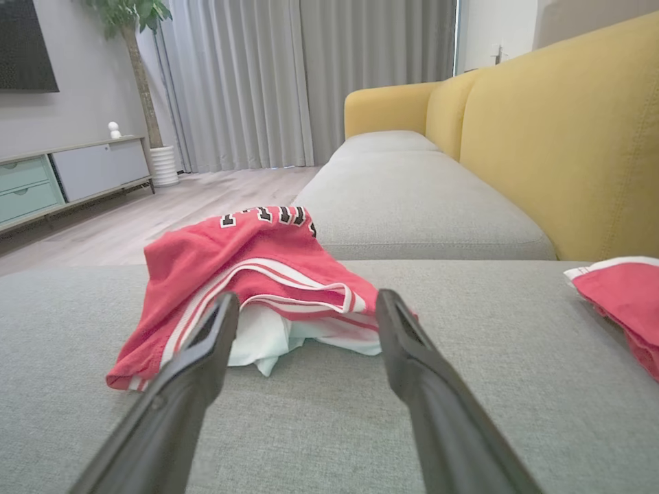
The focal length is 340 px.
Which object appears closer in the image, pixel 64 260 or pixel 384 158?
pixel 384 158

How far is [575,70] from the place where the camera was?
65.7 centimetres

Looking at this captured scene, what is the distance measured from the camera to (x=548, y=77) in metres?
0.760

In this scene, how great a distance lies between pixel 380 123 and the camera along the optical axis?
8.970 ft

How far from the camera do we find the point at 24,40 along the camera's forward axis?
2067 millimetres

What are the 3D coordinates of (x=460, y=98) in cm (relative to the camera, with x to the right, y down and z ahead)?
(56.9, -64.4, 156.7)

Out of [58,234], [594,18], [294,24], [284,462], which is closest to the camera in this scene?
[284,462]

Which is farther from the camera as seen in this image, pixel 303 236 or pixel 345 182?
pixel 345 182

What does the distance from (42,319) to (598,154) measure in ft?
2.657

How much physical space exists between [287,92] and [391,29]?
1095 mm

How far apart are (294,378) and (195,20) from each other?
4.140m

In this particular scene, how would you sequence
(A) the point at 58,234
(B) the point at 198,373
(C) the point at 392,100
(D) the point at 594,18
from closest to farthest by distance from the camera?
(B) the point at 198,373, (D) the point at 594,18, (A) the point at 58,234, (C) the point at 392,100

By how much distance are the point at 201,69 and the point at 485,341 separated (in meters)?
4.059

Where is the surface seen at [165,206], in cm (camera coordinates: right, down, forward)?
(-123.0, -30.3, 248.4)

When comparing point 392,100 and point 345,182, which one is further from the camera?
point 392,100

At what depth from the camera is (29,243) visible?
1899 mm

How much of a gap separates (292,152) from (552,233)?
3.287 meters

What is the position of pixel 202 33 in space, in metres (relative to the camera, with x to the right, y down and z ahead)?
(-1.270, -2.141, 3.432)

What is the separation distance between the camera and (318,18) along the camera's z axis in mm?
3288

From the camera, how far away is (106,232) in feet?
6.500

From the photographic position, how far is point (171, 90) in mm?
3643

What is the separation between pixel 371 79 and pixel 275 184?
1.457 meters

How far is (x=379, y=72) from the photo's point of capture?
3.382 m
